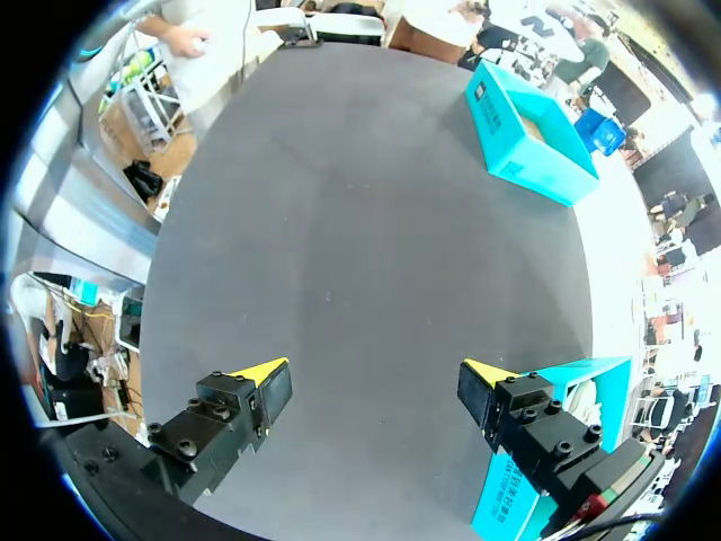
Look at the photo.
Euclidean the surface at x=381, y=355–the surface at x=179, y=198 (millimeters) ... 463
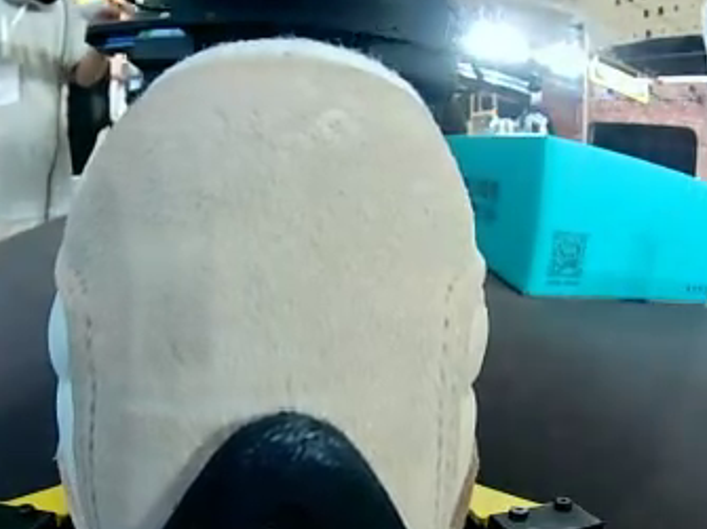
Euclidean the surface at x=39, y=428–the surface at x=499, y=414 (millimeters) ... 205
